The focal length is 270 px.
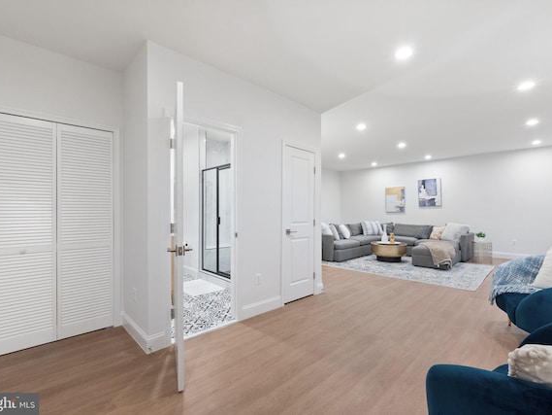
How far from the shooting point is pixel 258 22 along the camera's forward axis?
2.07 metres

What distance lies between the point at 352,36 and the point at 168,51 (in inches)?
64.1

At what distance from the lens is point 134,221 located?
259 centimetres

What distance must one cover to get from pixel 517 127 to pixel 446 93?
253cm

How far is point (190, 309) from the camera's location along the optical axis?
128 inches

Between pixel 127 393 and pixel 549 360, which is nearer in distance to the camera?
pixel 549 360

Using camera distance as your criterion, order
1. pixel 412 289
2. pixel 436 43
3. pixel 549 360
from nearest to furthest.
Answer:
pixel 549 360, pixel 436 43, pixel 412 289

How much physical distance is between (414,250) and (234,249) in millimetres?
4366

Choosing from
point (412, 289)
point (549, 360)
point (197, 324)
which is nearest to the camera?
point (549, 360)

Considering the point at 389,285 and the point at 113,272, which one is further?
the point at 389,285

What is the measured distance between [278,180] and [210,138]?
2.03 metres

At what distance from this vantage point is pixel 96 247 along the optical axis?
274cm

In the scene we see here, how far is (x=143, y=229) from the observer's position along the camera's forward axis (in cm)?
238

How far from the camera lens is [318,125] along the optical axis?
12.7ft

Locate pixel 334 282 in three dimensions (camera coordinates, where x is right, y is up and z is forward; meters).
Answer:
(0.99, -1.26, 4.46)

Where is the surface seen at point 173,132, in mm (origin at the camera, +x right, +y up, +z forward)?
(-939, 685, 2468)

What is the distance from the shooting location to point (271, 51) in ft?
8.03

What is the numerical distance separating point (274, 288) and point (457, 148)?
579 centimetres

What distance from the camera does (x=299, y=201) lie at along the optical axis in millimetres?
3577

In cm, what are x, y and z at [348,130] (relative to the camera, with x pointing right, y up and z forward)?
(138, 145, 499)

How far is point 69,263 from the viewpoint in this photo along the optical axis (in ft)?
8.50

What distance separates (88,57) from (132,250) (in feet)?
6.24

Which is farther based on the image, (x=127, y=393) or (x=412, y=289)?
(x=412, y=289)
